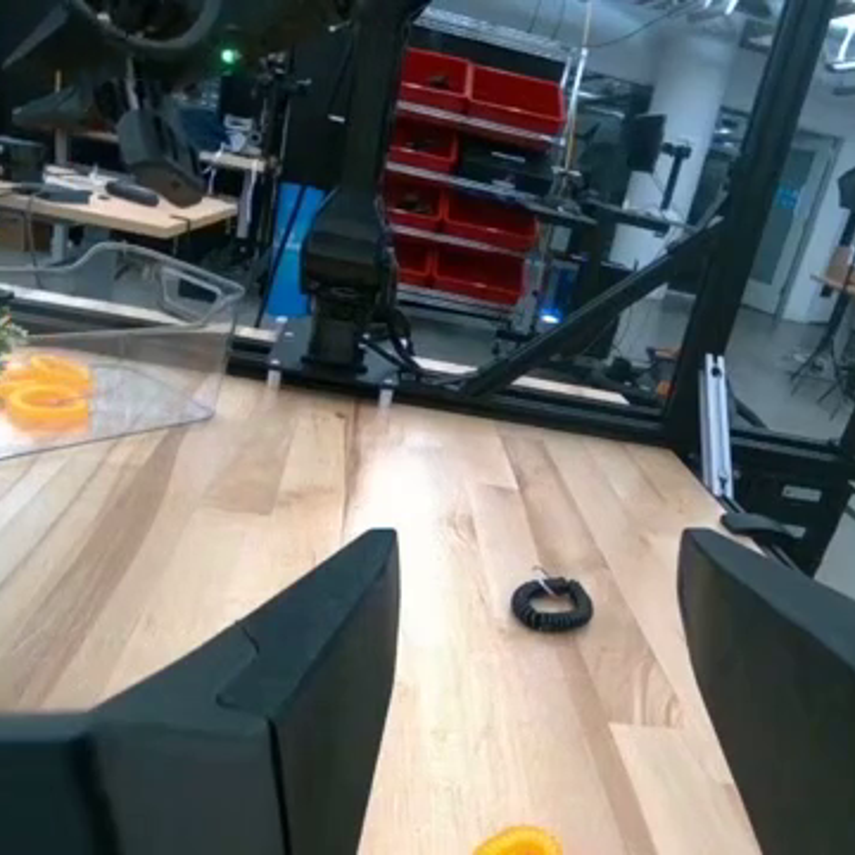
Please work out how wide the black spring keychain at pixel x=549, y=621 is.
The real width of the black spring keychain at pixel x=549, y=621 is roughly 4.5cm.
